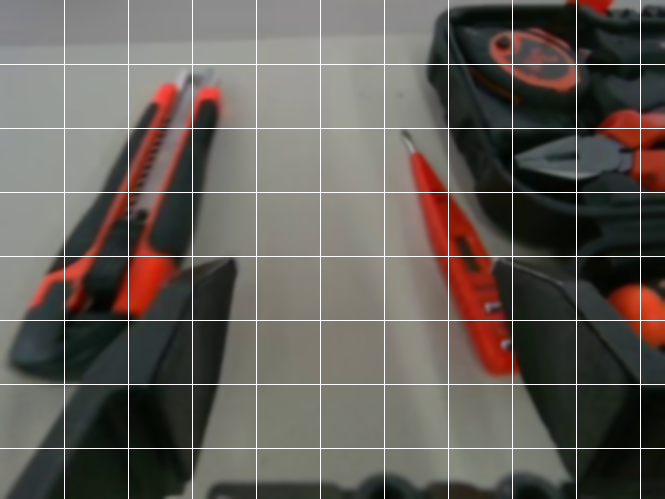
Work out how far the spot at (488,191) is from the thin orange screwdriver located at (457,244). approximately 2.9 cm
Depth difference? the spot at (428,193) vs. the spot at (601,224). approximately 2.7 cm
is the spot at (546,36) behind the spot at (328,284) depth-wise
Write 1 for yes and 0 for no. 1
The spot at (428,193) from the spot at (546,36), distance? approximately 12.9 cm
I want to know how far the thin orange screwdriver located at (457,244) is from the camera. approximately 16.4 cm
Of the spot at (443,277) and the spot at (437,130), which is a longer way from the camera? the spot at (437,130)
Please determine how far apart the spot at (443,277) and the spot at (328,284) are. approximately 4.6 cm
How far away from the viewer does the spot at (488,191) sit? approximately 17.2 cm
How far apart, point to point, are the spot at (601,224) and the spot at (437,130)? approximately 9.6 cm
